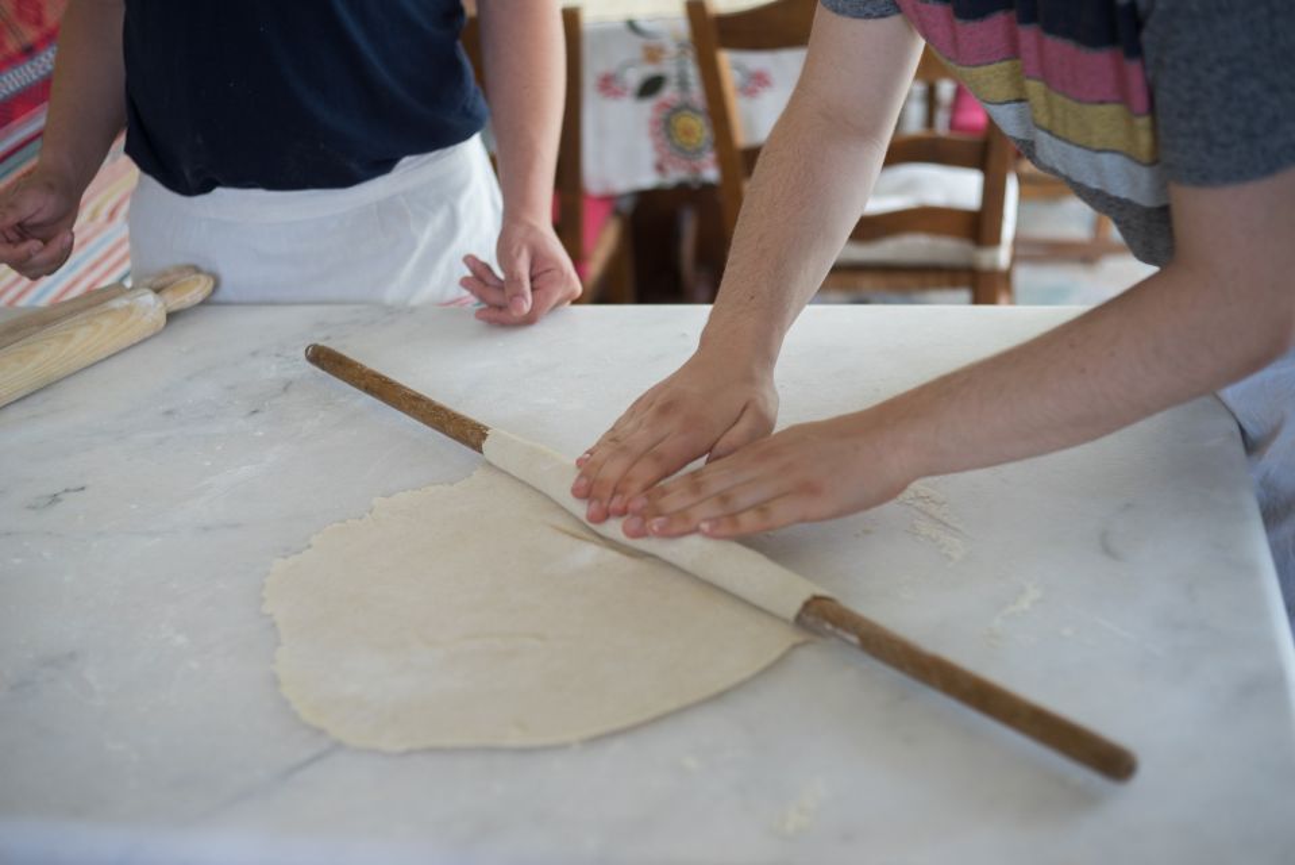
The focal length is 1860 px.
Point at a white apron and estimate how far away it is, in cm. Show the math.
Position in the image: (330, 233)
Opposite edges: (133, 246), (497, 222)
Size in the image = sqrt((497 - 133)**2 + (246 - 222)**2) = 365 px
Real size ~ 34.9 cm
Depth = focal length * real size / size in the image = 1860 * 34.9 / 365 = 177.8 cm
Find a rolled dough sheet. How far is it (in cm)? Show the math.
Position in the image: (496, 623)
Opposite edges: (265, 607), (800, 639)
Size in the image = sqrt((800 - 265)**2 + (639 - 607)**2) = 536 px
Real size ~ 34.6 cm
Depth = focal length * real size / size in the image = 1860 * 34.6 / 536 = 120.1 cm
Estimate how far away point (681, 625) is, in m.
1.20
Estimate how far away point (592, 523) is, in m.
1.29
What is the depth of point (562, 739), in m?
1.11
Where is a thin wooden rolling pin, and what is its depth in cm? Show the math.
Position in the image: (812, 608)
Opposite edges: (305, 352), (1129, 771)
Size in the image = sqrt((1129 - 305)**2 + (771 - 352)**2) = 924 px
Real size ~ 55.3 cm
Depth = focal length * real size / size in the image = 1860 * 55.3 / 924 = 111.3 cm
